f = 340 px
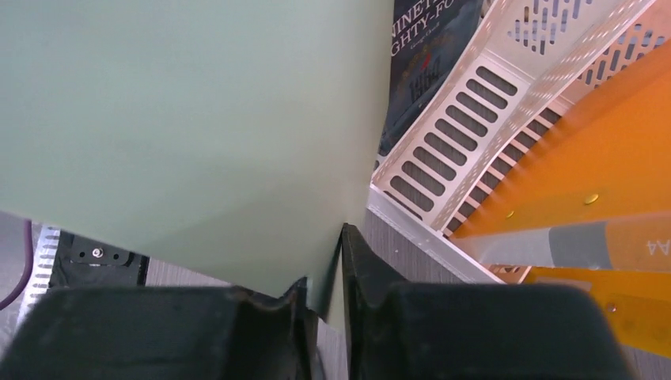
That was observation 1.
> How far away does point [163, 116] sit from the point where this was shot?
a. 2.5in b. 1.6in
a
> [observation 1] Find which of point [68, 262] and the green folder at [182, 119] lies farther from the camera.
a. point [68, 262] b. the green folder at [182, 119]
a
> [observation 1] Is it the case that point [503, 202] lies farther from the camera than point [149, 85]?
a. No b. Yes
b
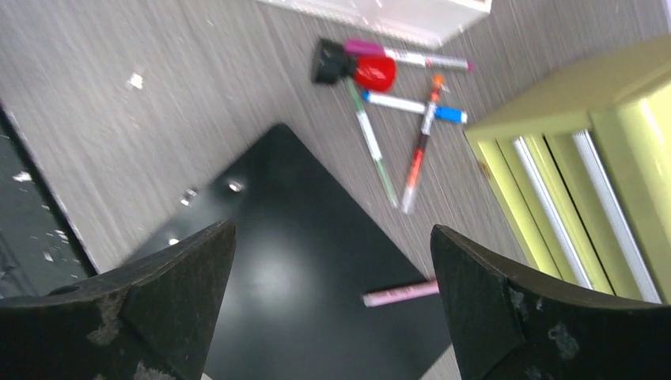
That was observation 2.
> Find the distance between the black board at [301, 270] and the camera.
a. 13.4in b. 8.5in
a
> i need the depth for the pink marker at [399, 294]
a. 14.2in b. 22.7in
a
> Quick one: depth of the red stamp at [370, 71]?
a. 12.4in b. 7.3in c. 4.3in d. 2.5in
a
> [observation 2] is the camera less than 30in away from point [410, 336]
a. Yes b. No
a
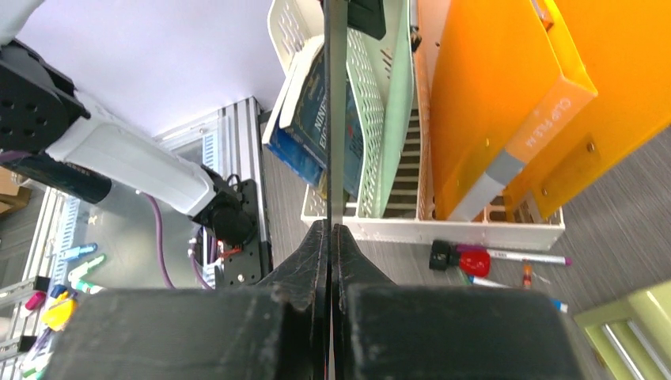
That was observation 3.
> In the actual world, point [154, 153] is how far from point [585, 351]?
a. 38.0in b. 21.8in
b
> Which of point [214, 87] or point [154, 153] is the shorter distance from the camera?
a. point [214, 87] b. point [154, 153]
b
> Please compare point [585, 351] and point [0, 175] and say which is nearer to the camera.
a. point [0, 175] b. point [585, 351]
b
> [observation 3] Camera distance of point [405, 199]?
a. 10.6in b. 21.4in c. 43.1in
b
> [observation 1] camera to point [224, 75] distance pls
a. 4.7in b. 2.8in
b
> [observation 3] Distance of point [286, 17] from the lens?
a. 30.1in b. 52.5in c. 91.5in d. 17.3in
d
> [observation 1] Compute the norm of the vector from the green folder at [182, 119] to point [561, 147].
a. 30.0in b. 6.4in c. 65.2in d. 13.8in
d
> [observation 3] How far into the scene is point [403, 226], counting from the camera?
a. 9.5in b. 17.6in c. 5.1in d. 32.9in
b
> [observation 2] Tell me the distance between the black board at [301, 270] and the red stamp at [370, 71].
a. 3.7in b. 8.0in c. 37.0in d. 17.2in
b
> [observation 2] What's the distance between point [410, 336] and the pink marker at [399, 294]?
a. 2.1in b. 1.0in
a
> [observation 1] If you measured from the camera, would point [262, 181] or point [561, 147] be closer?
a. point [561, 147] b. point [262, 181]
b
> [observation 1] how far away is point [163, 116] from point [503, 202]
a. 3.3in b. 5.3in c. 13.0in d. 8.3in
c
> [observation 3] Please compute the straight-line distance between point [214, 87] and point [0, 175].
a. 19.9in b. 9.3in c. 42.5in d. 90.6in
d
